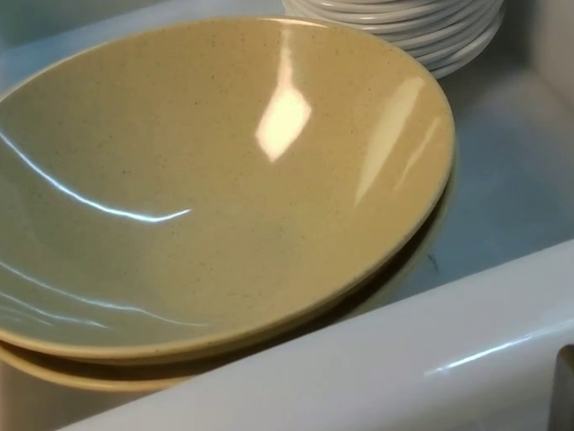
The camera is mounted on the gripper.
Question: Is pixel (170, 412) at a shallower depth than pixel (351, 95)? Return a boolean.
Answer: true

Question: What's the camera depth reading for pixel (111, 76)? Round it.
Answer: The depth is 40 centimeters.

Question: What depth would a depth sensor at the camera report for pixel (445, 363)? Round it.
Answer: About 17 centimeters from the camera.

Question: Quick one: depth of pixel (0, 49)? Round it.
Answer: Close to 60 centimeters.

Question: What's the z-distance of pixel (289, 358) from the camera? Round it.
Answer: It's 18 centimeters away.

